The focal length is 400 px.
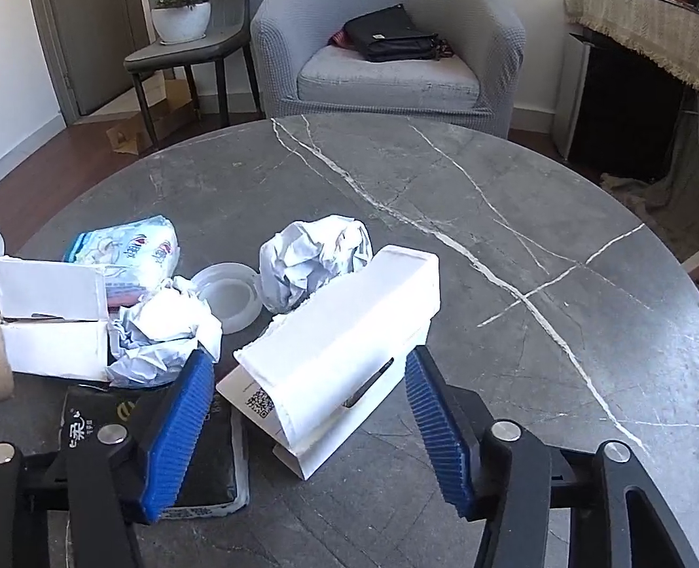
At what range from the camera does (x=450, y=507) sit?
0.422 feet

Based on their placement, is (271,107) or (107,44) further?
(107,44)

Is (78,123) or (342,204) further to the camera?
(78,123)

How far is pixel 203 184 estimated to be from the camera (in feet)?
0.91

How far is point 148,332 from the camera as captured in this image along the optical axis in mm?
136

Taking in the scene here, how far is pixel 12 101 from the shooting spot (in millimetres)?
1373

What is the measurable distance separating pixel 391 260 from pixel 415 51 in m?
1.09

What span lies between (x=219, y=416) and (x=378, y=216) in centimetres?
15.9

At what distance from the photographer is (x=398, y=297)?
126 millimetres

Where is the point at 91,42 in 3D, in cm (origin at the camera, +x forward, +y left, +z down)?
(172.8, 153.2, -144.1)

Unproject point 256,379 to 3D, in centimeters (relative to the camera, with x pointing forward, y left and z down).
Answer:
(10.7, 2.5, 2.7)

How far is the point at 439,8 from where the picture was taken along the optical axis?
105.2cm

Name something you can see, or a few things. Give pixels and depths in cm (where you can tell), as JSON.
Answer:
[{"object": "black pouch", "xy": [205, 449]}, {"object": "white lid", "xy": [231, 296], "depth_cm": 20.2}, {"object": "open white box", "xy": [51, 319], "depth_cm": 14.5}, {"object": "grey armchair", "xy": [388, 37], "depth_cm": 101.7}, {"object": "long white box", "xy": [342, 338], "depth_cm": 11.5}, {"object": "potted plant", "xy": [185, 4], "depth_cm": 98.8}]

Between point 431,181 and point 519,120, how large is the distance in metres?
1.50

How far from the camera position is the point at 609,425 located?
0.474 ft

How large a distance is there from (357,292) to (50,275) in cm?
13.4

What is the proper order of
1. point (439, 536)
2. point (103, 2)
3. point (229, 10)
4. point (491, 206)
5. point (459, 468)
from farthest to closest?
point (103, 2) > point (229, 10) > point (491, 206) > point (439, 536) > point (459, 468)

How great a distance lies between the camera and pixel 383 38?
1.00m
